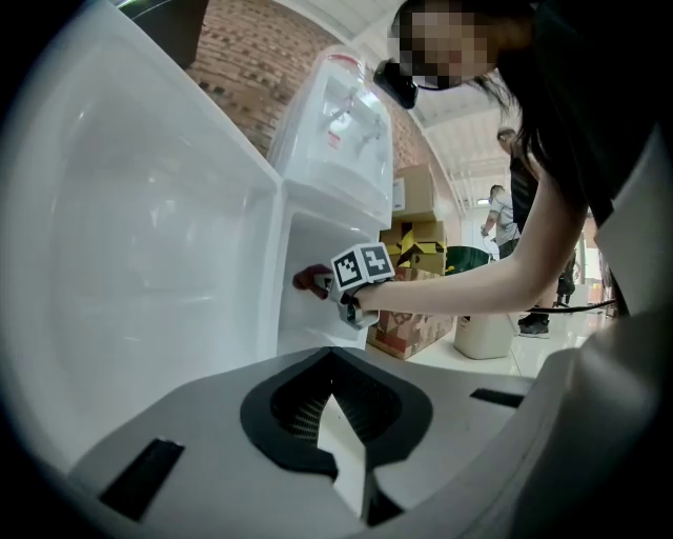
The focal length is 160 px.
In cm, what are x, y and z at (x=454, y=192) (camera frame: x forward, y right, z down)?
(348.6, 320.3, -206.2)

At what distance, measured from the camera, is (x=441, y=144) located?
2.28 m

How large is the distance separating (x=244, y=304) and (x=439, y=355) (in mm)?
657

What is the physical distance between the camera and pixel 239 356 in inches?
7.62

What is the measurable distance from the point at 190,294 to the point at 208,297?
2.4 centimetres

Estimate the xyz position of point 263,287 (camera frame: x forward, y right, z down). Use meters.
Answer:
(0.211, -0.103, 0.028)

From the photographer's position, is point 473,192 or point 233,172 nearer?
point 233,172

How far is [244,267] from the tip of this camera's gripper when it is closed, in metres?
0.17

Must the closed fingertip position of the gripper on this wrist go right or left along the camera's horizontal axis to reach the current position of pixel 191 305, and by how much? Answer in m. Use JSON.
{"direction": "left", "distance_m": 0.173}

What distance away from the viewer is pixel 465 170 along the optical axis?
272.6cm

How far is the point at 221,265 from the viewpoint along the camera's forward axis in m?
0.18

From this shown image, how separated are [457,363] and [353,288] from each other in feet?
1.67

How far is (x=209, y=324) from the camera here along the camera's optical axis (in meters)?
0.16

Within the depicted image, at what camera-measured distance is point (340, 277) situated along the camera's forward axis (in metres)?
0.28

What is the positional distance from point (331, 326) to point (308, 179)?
41.2cm

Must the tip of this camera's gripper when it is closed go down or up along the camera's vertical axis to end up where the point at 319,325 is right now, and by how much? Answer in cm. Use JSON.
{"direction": "down", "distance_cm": 13.6}

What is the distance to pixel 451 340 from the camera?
2.094 ft

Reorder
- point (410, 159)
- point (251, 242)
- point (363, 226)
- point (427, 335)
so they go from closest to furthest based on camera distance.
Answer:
point (251, 242) → point (363, 226) → point (427, 335) → point (410, 159)

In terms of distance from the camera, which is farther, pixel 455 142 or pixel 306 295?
pixel 455 142

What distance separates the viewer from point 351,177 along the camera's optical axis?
0.27m

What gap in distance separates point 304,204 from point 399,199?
500 millimetres

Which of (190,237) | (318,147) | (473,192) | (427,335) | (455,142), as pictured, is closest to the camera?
(190,237)

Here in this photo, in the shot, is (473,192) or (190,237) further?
(473,192)

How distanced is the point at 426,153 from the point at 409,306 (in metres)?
3.00

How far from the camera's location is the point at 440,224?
598 millimetres

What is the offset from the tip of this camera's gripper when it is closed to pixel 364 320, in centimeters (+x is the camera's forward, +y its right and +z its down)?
(19.7, 4.7, 5.2)

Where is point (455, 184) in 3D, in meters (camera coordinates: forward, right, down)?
(3.291, 3.107, -2.176)
